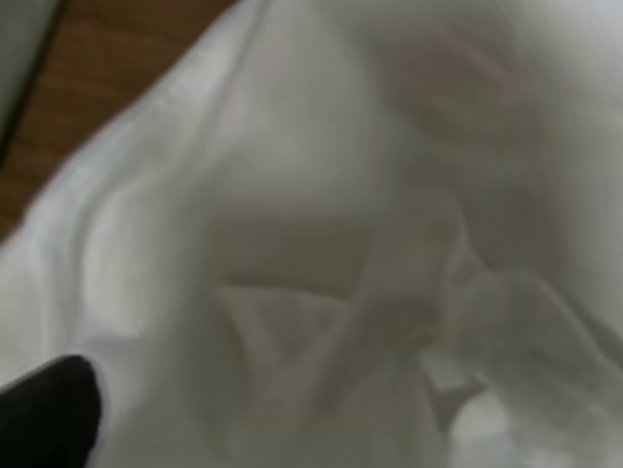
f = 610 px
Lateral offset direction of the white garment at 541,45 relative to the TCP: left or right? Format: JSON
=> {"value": "right"}
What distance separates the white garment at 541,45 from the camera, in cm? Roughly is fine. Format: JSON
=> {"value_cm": 21}
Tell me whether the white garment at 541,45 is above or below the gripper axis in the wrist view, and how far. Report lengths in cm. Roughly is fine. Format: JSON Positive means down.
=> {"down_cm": -2}
